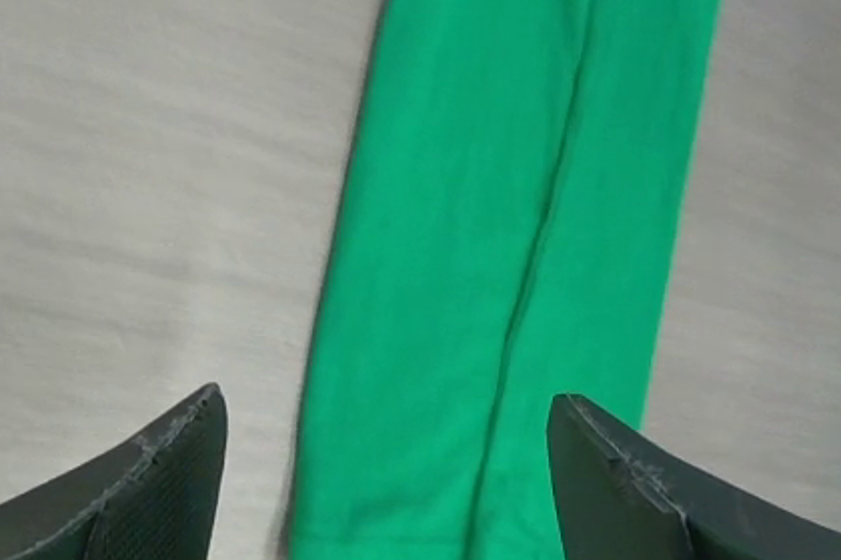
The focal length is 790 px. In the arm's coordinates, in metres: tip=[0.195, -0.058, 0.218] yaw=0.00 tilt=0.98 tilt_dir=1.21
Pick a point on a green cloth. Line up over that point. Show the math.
Green cloth: at (503, 243)
Going straight down, the gripper lands at: (169, 356)
Gap right in the image ≈ 0.169 m
Gap up in the image ≈ 0.055 m
Image right, in the arm's axes = (cos(yaw), sin(yaw)) = (cos(0.00), sin(0.00)) = (1.000, 0.000)
Image up, in the arm's axes = (-sin(yaw), cos(yaw)) = (0.000, 1.000)
Move = gap right × image right + gap up × image up = 0.169 × (1.000, 0.000) + 0.055 × (0.000, 1.000) = (0.169, 0.055) m
New position = tip + move = (0.195, -0.058) + (0.169, 0.055) = (0.364, -0.003) m
Distance to move = √(0.169² + 0.055²) = 0.178 m
Lined up before moving (within 0.02 m)? 0.178 ≥ 0.02, so no
